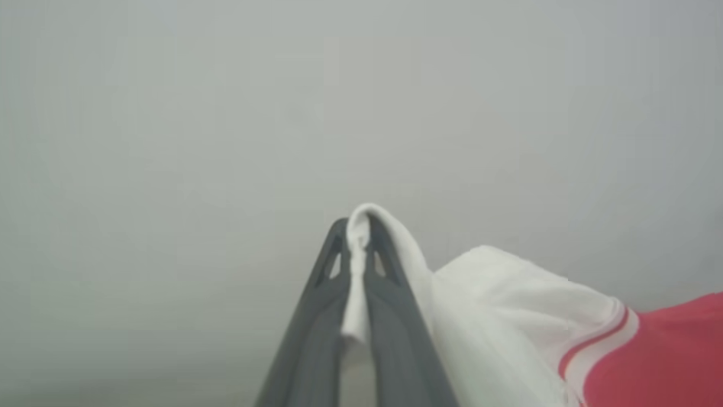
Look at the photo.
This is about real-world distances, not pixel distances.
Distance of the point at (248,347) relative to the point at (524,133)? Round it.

approximately 46 cm

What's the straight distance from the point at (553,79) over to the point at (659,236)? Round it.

approximately 32 cm

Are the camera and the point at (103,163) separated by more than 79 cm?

no

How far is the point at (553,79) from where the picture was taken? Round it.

approximately 44 cm

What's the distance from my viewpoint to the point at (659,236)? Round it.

approximately 55 cm

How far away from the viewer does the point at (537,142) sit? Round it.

approximately 46 cm

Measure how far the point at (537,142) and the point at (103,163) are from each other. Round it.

approximately 50 cm

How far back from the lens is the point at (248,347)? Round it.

approximately 51 cm

